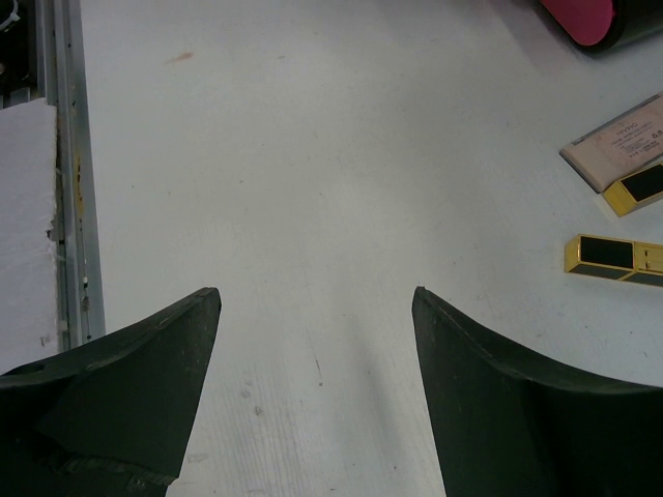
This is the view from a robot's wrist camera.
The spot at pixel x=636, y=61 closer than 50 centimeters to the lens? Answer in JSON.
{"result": true}
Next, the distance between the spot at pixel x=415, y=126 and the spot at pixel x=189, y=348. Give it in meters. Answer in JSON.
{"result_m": 0.300}
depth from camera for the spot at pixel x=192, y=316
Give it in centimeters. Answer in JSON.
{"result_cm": 12.3}
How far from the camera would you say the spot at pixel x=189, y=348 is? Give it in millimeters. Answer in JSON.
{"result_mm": 120}
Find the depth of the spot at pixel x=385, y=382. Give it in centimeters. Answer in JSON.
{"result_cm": 28.4}
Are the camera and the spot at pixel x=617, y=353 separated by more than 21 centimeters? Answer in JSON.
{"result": true}
